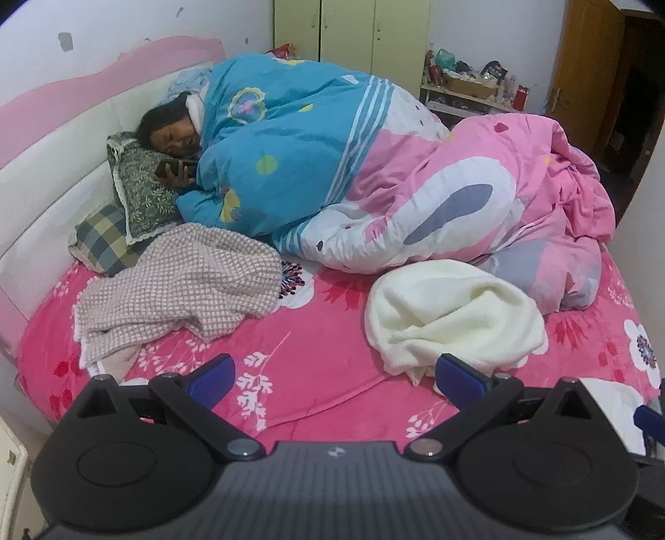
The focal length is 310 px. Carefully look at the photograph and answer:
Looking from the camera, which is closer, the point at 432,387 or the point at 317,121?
the point at 432,387

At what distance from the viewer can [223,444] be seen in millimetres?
60

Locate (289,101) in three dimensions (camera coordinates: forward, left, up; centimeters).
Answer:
(71.2, 12.0, 47.9)

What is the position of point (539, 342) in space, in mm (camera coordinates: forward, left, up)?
(491, -391, -116)

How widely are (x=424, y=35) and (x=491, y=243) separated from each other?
1.674 meters

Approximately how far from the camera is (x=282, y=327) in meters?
0.649

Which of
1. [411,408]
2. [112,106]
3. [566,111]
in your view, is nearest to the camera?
[411,408]

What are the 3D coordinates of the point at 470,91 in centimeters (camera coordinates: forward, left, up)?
(168.8, -93.8, 132.1)

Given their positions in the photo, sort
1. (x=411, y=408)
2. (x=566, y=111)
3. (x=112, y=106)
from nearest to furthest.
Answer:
(x=411, y=408) → (x=112, y=106) → (x=566, y=111)

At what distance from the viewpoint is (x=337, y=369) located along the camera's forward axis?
1.932 feet

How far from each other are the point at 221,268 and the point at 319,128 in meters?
0.396

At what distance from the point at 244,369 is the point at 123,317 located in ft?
0.984

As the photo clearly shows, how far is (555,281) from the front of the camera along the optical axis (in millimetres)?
617

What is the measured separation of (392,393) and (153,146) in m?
0.976

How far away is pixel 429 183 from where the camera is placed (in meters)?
0.609

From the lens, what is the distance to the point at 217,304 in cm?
61.5

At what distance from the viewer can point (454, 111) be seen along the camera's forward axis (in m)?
1.795

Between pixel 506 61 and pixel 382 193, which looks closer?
pixel 382 193

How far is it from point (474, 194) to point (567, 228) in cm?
48.8

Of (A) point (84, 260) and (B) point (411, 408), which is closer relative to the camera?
(B) point (411, 408)

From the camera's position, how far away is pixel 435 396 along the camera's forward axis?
554 millimetres

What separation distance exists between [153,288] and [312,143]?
48.9 cm
